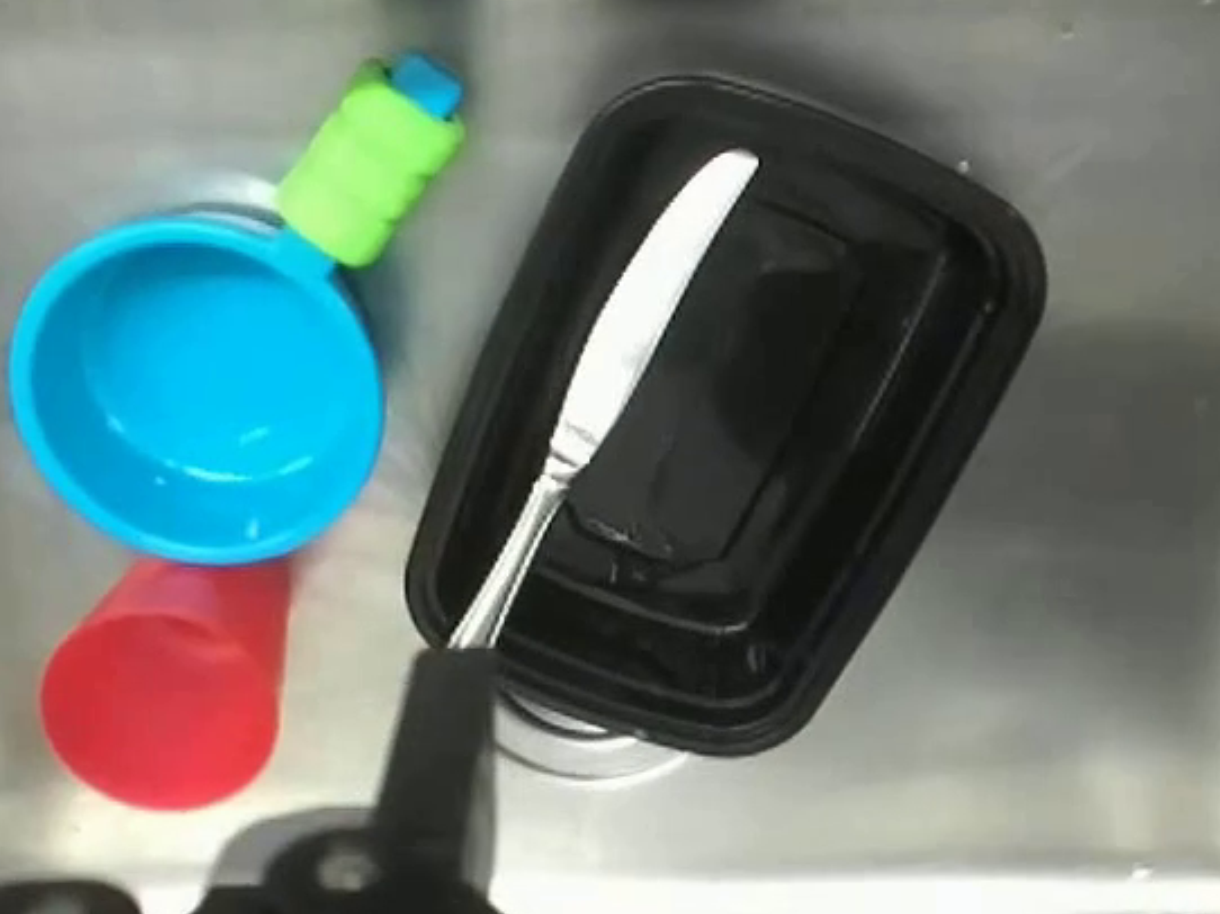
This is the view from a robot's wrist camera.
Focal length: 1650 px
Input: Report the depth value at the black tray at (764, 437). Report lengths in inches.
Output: 23 in
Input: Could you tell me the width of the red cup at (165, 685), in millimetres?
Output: 79 mm
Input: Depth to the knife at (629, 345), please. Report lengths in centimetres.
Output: 55 cm
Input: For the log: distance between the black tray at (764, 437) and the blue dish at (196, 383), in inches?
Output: 8 in
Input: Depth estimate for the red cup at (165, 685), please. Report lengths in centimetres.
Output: 55 cm
